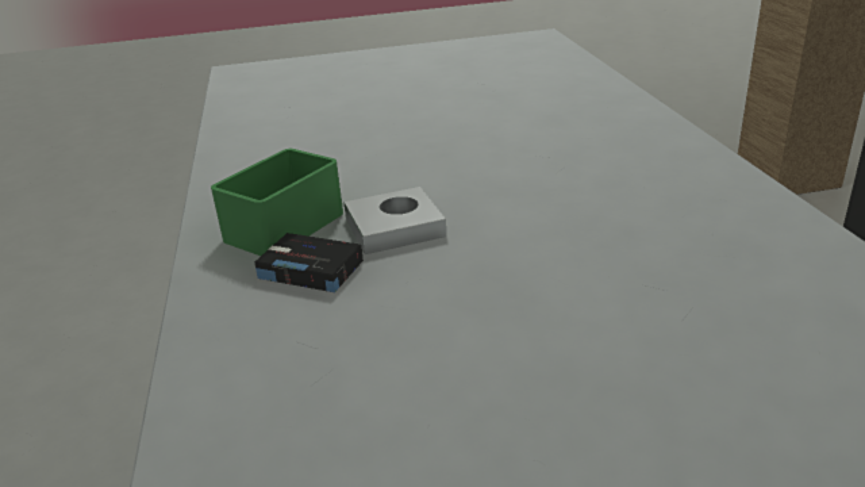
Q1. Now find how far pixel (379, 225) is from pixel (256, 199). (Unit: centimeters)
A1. 10

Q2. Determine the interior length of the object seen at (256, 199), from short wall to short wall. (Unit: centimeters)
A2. 9

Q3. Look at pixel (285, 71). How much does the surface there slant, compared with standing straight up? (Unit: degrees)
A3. 90

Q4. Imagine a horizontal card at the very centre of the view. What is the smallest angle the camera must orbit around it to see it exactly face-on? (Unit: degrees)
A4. 60

